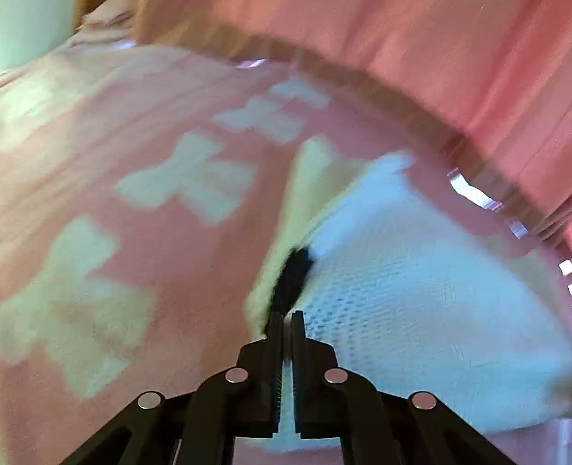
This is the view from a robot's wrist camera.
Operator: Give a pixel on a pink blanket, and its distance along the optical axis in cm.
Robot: column 57, row 177, 18 centimetres
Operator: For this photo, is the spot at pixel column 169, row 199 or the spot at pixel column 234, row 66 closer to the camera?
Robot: The spot at pixel column 169, row 199 sits closer.
